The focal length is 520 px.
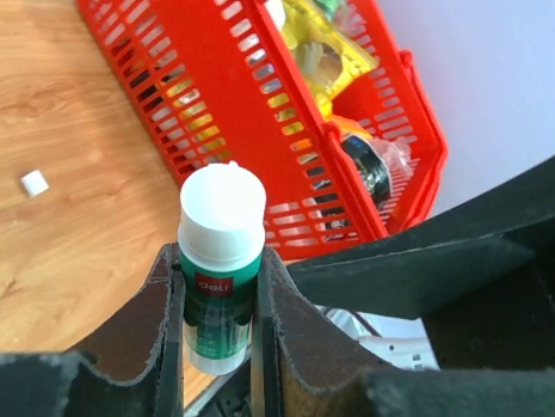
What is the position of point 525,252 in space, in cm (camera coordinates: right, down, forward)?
(8.1, 1.4, 17.8)

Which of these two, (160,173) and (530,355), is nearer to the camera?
(530,355)

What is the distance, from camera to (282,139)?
0.527m

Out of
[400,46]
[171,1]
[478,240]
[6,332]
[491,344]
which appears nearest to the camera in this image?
[478,240]

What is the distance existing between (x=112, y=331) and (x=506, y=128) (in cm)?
75.0

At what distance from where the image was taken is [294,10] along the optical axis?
2.103 feet

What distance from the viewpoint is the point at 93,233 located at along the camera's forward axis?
0.528 m

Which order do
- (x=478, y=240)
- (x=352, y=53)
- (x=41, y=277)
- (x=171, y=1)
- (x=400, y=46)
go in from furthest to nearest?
(x=400, y=46) > (x=352, y=53) > (x=171, y=1) > (x=41, y=277) > (x=478, y=240)

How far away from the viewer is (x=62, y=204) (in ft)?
1.666

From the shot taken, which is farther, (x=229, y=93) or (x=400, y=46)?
(x=400, y=46)

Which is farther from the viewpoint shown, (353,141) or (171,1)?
(353,141)

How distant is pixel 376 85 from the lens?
2.478 ft

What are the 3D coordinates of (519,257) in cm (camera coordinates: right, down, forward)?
(8.0, 1.6, 18.0)

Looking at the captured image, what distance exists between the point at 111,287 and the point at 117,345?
0.481m

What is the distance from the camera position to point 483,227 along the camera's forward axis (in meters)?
0.166

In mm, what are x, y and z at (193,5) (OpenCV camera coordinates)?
(-84, -202, 501)

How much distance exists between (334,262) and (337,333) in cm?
7.7

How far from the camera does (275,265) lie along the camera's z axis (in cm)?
12.6

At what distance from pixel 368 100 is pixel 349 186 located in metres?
0.305

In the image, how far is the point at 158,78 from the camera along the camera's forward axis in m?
0.573

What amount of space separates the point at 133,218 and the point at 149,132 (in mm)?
114

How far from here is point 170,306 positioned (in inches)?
3.83
